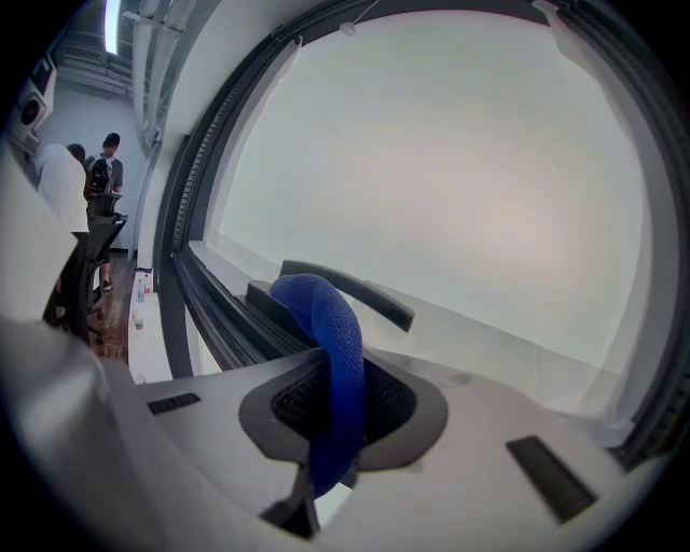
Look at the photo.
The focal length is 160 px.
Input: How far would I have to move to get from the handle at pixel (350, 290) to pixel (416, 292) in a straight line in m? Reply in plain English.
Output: I'd say 0.053 meters.
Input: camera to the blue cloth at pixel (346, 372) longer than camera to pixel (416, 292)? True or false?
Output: false
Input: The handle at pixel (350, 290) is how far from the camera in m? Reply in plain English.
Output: The depth is 0.115 meters.
